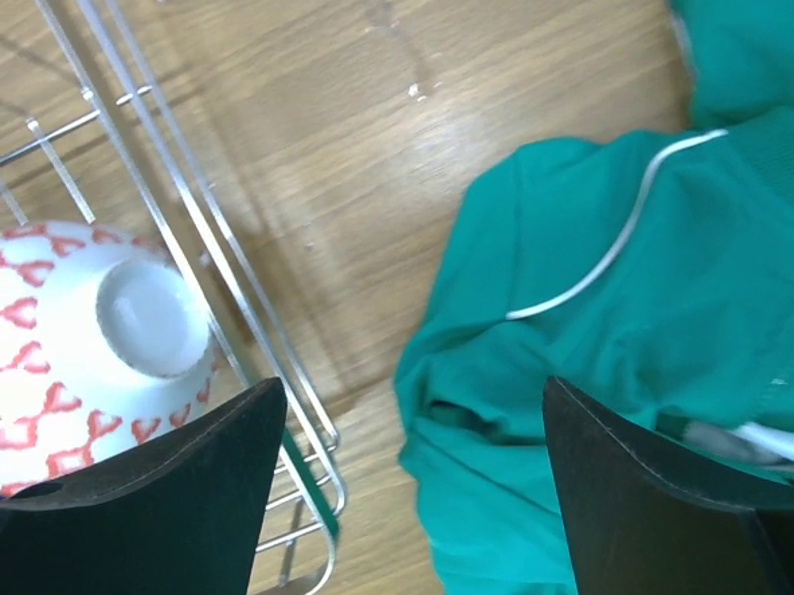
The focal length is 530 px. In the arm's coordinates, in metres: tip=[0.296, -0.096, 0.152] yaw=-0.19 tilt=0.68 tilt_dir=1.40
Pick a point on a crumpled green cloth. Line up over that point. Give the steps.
Crumpled green cloth: pixel (645, 333)
Where the gripper would land: (424, 313)
Offset right in the image ≈ 0.106 m
Offset up in the image ≈ -0.007 m
Image right, in the arm's axes = (cos(yaw), sin(yaw)) = (cos(-0.19), sin(-0.19)) = (0.982, -0.189)
Image up, in the arm's axes = (-sin(yaw), cos(yaw)) = (0.189, 0.982)
Move = offset right × image right + offset up × image up = 0.106 × (0.982, -0.189) + (-0.007) × (0.189, 0.982) = (0.103, -0.027) m
Target = tip + move = (0.296, -0.096) + (0.103, -0.027) = (0.399, -0.123) m
Length of the move = √(0.103² + (-0.027)²) = 0.106 m
Already lined up (within 0.02 m)? 0.106 ≥ 0.02, so no
